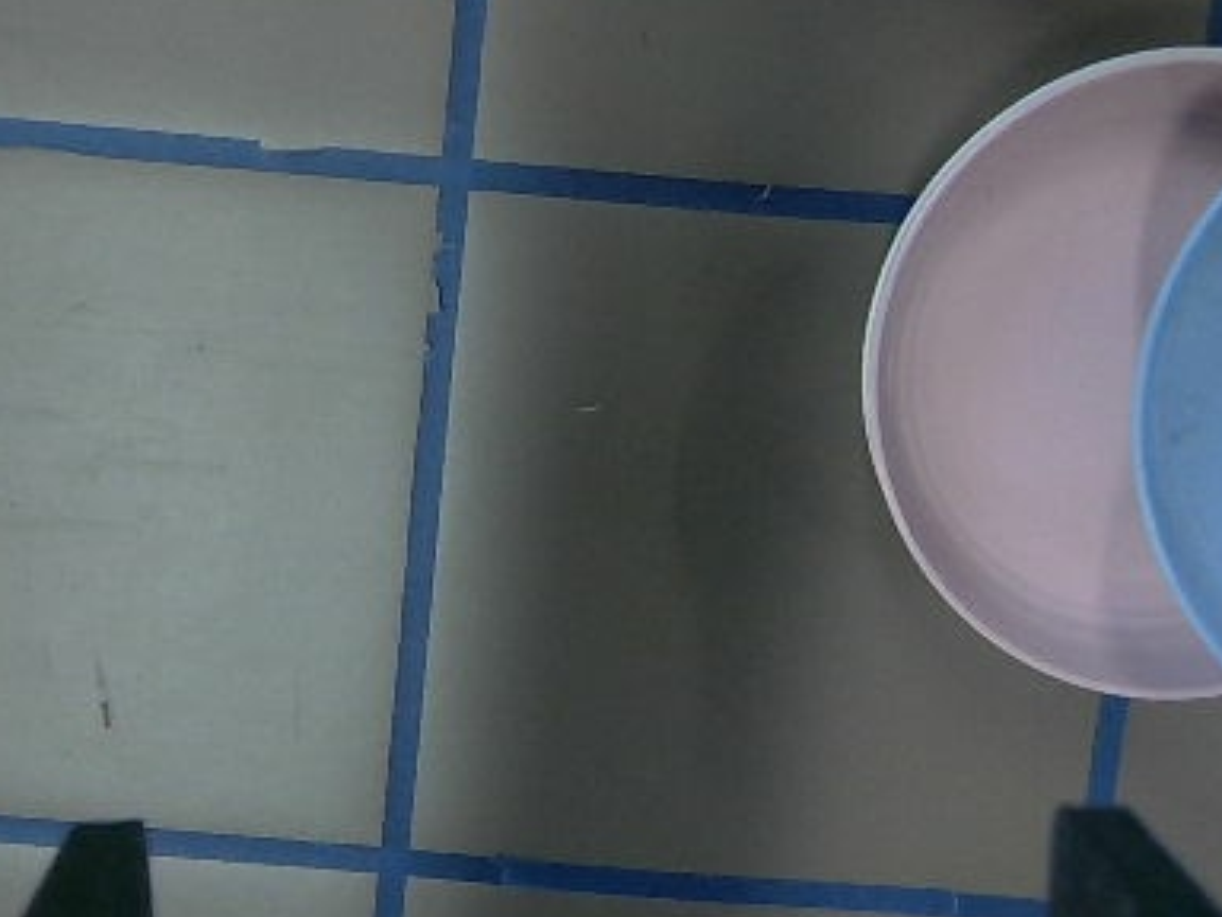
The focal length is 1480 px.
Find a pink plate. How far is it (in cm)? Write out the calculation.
Position in the image: (1029, 262)
Edge pixels: (1023, 660), (1133, 56)
Apparent size = √((1133 - 1023)² + (660 - 56)²) = 614 px
Physical size ≈ 19.3 cm
Distance from the camera = focal length · physical size / apparent size = 1480 · 19.3 / 614 = 46.5 cm
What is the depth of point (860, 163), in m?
0.49
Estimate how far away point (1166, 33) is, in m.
0.48
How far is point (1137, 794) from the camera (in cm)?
51.4
